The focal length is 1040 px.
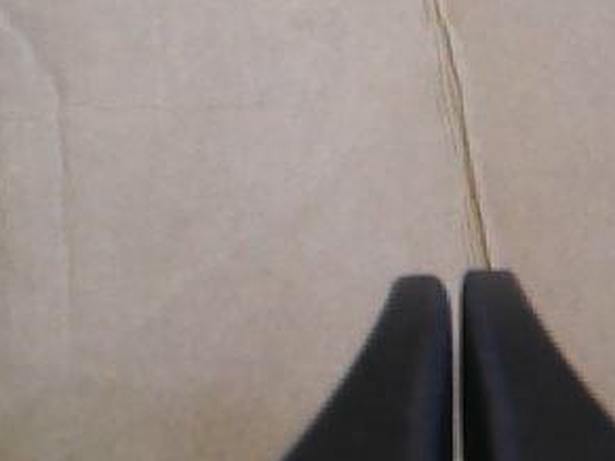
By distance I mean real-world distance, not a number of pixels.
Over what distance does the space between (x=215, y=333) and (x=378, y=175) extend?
47 mm

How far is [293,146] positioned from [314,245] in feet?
0.07

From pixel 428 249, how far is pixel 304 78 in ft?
0.16

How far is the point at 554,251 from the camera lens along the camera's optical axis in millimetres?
215

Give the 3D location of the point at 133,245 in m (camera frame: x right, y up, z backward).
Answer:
(-0.037, -0.003, -0.234)

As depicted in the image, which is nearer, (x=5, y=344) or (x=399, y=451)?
(x=399, y=451)

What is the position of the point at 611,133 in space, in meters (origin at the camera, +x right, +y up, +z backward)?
(0.065, 0.020, -0.217)

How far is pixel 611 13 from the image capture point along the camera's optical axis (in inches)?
8.69

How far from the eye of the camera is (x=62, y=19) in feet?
0.81

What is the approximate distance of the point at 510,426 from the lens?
0.09 meters

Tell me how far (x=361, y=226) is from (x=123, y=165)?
2.16 inches

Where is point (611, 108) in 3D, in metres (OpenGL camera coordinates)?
(0.065, 0.026, -0.217)

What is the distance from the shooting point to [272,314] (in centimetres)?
22.5

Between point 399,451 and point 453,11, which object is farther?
point 453,11

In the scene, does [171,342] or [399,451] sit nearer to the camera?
[399,451]

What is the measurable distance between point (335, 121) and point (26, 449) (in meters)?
0.09

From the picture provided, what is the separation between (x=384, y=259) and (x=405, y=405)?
0.13 m

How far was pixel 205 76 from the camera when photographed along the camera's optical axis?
23.8 centimetres

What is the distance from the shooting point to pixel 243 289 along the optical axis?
0.23 meters

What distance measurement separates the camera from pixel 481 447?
0.09 metres

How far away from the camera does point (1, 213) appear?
0.24 metres
